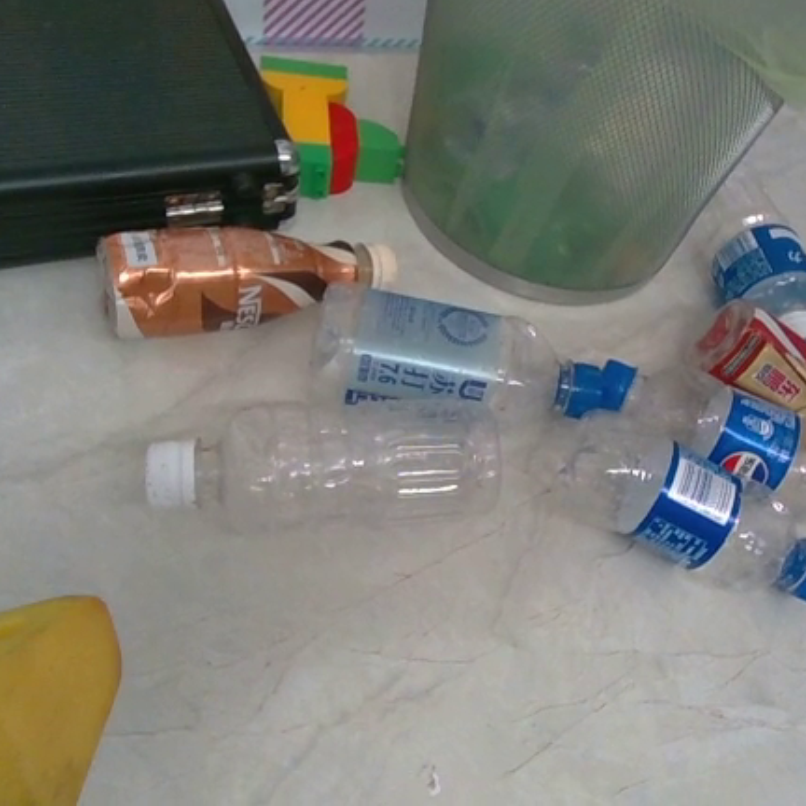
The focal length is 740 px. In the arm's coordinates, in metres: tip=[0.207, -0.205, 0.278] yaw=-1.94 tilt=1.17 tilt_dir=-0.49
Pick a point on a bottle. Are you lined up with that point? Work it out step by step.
Bottle: at (290, 461)
Spot straight below the gripper: below the image
Gap right in the image ≈ -0.030 m
Gap up in the image ≈ 0.144 m
Image right, in the arm's axes = (cos(yaw), sin(yaw)) = (cos(-1.94), sin(-1.94)) = (-0.361, -0.933)
Image up, in the arm's axes = (-sin(yaw), cos(yaw)) = (0.933, -0.361)
Move = gap right × image right + gap up × image up = -0.030 × (-0.361, -0.933) + 0.144 × (0.933, -0.361) = (0.145, -0.024) m
Goal = tip + move = (0.207, -0.205) + (0.145, -0.024) = (0.352, -0.229) m
Distance to move = √(0.145² + (-0.024)²) = 0.147 m
Lined up (within 0.02 m)? 0.147 ≥ 0.02, so no
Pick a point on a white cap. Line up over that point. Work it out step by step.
White cap: at (170, 459)
Spot straight below the gripper: below the image
Gap right in the image ≈ -0.081 m
Gap up in the image ≈ 0.141 m
Image right, in the arm's axes = (cos(yaw), sin(yaw)) = (cos(-1.94), sin(-1.94)) = (-0.361, -0.933)
Image up, in the arm's axes = (-sin(yaw), cos(yaw)) = (0.933, -0.361)
Move = gap right × image right + gap up × image up = -0.081 × (-0.361, -0.933) + 0.141 × (0.933, -0.361) = (0.161, 0.025) m
Goal = tip + move = (0.207, -0.205) + (0.161, 0.025) = (0.368, -0.180) m
Distance to move = √(0.161² + 0.025²) = 0.163 m
Already lined up (within 0.02 m)? 0.163 ≥ 0.02, so no
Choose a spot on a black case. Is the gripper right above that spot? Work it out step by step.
Black case: at (69, 111)
Spot straight below the gripper: below the image
Gap right in the image ≈ -0.183 m
Gap up in the image ≈ 0.338 m
Image right, in the arm's axes = (cos(yaw), sin(yaw)) = (cos(-1.94), sin(-1.94)) = (-0.361, -0.933)
Image up, in the arm's axes = (-sin(yaw), cos(yaw)) = (0.933, -0.361)
Move = gap right × image right + gap up × image up = -0.183 × (-0.361, -0.933) + 0.338 × (0.933, -0.361) = (0.381, 0.049) m
Goal = tip + move = (0.207, -0.205) + (0.381, 0.049) = (0.588, -0.156) m
Distance to move = √(0.381² + 0.049²) = 0.384 m
Lined up (within 0.02 m)? 0.384 ≥ 0.02, so no
